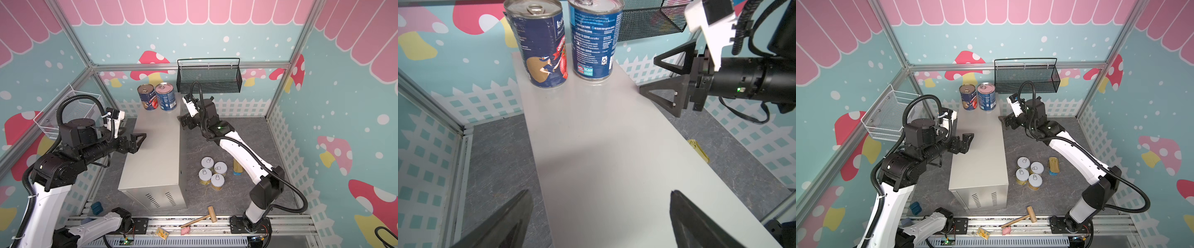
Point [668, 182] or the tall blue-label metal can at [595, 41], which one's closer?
point [668, 182]
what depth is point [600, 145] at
~20 centimeters
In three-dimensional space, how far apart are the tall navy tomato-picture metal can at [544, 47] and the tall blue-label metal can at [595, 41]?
~8 centimeters
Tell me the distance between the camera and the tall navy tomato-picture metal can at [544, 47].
~20 centimeters
